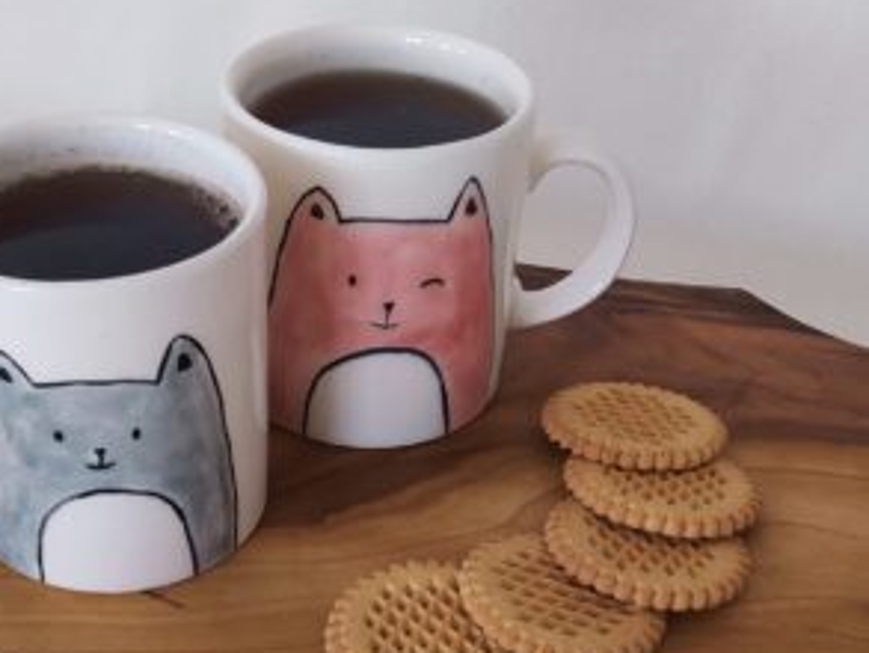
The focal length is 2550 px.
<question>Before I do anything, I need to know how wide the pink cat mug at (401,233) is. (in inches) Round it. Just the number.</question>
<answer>4</answer>
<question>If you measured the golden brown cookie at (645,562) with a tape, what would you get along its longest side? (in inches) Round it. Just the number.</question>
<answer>2</answer>
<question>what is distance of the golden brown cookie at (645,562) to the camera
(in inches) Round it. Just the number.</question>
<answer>25</answer>
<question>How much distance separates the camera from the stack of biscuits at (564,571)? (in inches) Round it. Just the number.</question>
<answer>25</answer>
